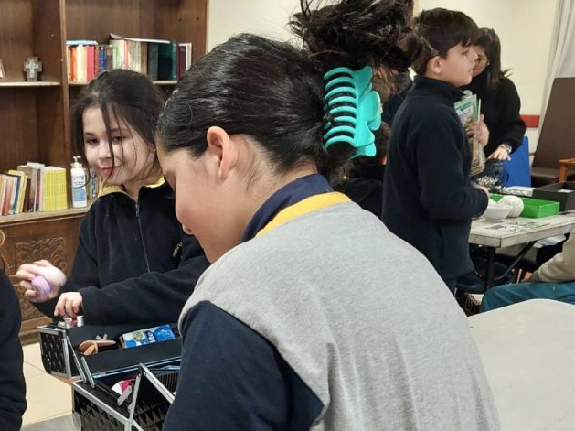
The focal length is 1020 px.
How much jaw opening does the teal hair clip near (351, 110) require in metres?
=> 0.07
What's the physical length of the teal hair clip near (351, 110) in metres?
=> 0.11
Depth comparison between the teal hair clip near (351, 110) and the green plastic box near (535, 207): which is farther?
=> green plastic box
